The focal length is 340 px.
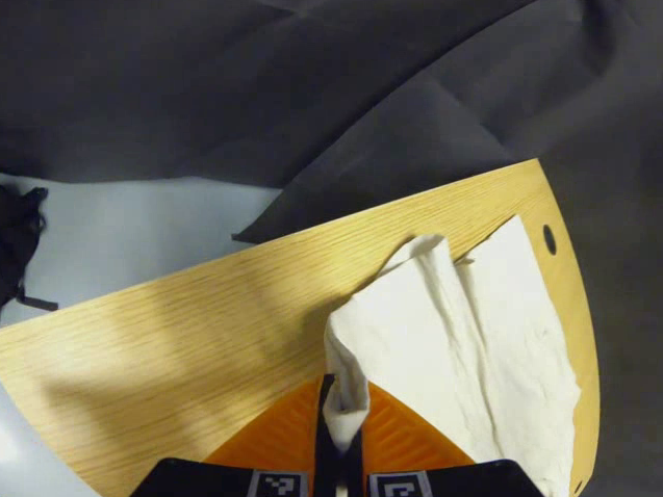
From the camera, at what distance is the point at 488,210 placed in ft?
1.131

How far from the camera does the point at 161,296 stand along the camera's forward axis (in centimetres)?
13.8

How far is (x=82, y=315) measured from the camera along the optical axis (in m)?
0.113

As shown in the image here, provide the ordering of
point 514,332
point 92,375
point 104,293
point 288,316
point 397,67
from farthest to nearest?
point 104,293 → point 397,67 → point 514,332 → point 288,316 → point 92,375

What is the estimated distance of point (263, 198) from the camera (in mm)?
1030

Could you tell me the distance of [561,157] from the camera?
1.732 feet

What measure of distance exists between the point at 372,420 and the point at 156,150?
0.714 m

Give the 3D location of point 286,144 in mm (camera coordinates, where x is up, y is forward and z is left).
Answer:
(267, 711, 102)

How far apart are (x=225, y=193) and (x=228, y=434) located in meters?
0.903

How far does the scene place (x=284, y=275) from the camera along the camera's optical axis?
0.589 feet

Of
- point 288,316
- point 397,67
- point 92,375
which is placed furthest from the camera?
point 397,67

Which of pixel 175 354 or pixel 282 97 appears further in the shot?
pixel 282 97

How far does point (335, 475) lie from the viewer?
0.072 m

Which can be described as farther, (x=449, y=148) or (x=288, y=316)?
(x=449, y=148)

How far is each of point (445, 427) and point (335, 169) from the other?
1.873 ft

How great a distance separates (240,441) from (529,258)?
1.244 feet

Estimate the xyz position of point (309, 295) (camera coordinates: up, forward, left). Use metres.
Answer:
(-0.030, 0.185, 0.012)

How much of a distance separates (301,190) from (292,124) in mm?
175

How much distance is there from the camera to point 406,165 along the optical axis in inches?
25.39

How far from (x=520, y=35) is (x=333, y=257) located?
1.631 ft

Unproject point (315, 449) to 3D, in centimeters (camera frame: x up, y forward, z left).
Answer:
(-6.8, 8.2, 0.5)

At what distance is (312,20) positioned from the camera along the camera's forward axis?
0.331 meters
